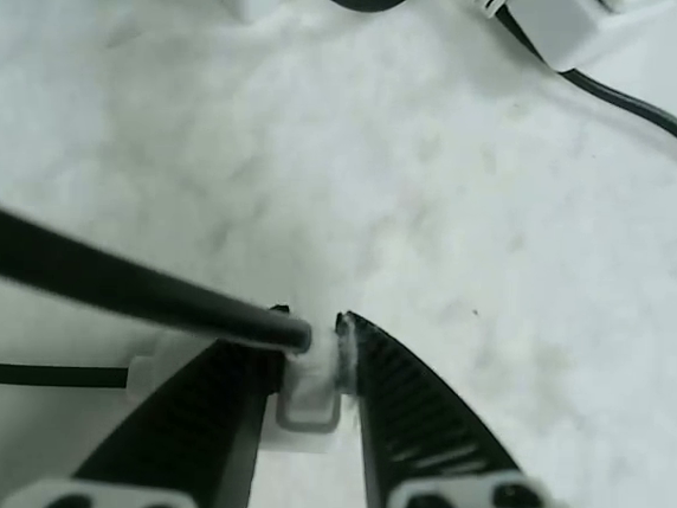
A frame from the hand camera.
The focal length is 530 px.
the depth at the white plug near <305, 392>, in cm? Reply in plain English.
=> The camera sees the white plug near <305, 392> at a depth of 12.3 cm.
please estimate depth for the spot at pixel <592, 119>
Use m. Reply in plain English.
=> The depth of the spot at pixel <592, 119> is 0.170 m.
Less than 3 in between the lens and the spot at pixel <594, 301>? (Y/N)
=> N
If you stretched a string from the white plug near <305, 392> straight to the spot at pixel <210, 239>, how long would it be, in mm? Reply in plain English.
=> The 3D distance between the white plug near <305, 392> and the spot at pixel <210, 239> comes to 55 mm.
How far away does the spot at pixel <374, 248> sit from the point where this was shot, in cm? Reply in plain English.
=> The range from the camera to the spot at pixel <374, 248> is 15.6 cm.
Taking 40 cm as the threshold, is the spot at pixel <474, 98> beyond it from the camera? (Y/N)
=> N
